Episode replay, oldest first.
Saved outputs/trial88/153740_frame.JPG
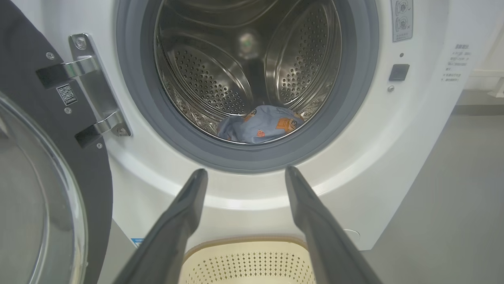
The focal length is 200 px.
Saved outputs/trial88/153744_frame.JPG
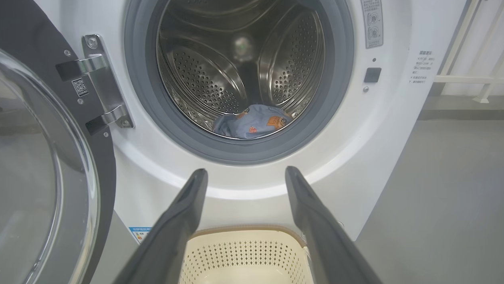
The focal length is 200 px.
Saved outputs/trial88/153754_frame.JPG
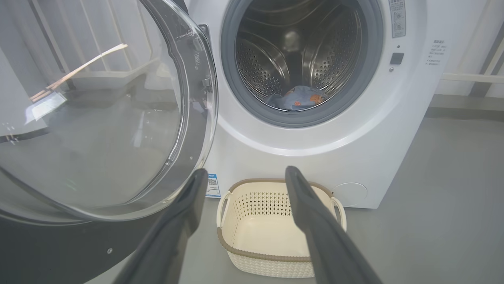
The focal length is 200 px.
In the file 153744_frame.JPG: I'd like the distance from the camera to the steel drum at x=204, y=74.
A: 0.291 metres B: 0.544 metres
B
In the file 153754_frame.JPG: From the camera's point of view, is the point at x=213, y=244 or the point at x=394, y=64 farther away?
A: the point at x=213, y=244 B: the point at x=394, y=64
A
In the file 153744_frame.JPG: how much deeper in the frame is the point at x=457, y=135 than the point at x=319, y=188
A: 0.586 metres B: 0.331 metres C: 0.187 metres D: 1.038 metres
A
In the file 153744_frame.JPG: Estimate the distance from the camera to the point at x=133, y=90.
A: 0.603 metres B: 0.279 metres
B
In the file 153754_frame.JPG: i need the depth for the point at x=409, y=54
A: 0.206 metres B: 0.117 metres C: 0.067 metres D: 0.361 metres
D
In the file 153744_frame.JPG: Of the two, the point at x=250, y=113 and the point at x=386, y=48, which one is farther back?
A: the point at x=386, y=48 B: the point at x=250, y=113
B
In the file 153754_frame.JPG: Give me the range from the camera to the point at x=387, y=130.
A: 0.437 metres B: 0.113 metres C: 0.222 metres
A
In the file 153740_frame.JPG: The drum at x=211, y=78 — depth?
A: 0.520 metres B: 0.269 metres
A
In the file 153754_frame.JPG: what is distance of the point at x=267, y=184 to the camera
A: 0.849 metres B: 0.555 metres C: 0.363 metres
B
